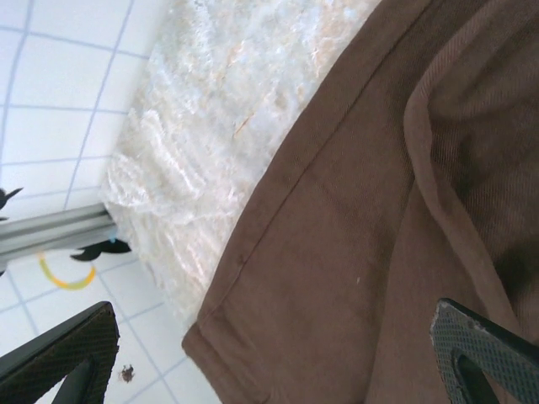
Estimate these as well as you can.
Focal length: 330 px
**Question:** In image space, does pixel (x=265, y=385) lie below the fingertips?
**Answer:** Yes.

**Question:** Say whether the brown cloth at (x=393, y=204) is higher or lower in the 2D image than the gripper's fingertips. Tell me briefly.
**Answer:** In the 2D image, the brown cloth at (x=393, y=204) appears higher than the gripper's fingertips.

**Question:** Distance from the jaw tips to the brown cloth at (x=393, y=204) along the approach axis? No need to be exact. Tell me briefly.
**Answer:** 12 centimeters or so.

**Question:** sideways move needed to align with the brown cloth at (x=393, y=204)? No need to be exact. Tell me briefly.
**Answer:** Approximately 8 centimeters right.

